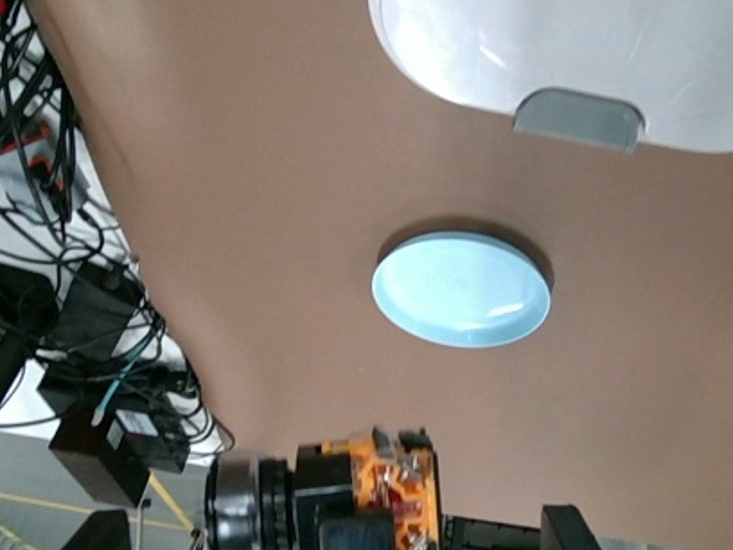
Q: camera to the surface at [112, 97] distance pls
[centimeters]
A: about 61.7 centimetres
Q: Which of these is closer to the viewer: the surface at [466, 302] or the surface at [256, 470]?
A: the surface at [256, 470]
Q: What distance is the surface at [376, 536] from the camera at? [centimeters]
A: about 34.8 centimetres
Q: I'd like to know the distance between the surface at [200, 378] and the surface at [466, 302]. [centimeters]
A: about 45.9 centimetres
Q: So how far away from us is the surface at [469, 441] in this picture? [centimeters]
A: about 101.2 centimetres
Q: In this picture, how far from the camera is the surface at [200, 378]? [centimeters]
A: about 101.7 centimetres
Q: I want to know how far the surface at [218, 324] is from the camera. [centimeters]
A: about 88.8 centimetres
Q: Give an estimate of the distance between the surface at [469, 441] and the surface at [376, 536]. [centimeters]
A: about 68.9 centimetres
